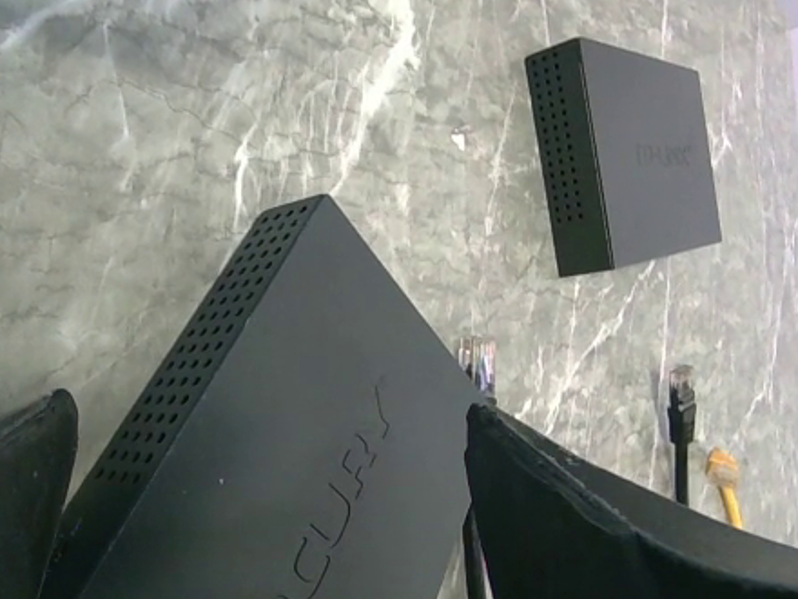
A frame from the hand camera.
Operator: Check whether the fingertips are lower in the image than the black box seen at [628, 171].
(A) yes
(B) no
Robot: (A)
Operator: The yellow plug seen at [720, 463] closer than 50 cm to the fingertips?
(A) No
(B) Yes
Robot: (B)
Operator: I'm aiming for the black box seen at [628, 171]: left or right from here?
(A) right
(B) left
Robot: (A)
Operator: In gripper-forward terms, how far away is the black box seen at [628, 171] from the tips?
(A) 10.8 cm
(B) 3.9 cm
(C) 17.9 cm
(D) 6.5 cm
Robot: (C)
